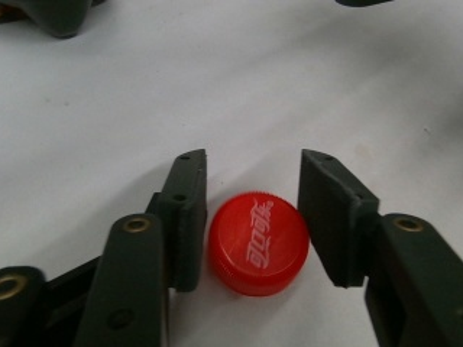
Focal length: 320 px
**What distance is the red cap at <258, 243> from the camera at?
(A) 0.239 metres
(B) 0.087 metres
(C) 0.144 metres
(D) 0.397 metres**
(B) 0.087 metres

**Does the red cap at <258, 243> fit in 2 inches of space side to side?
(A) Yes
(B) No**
(A) Yes

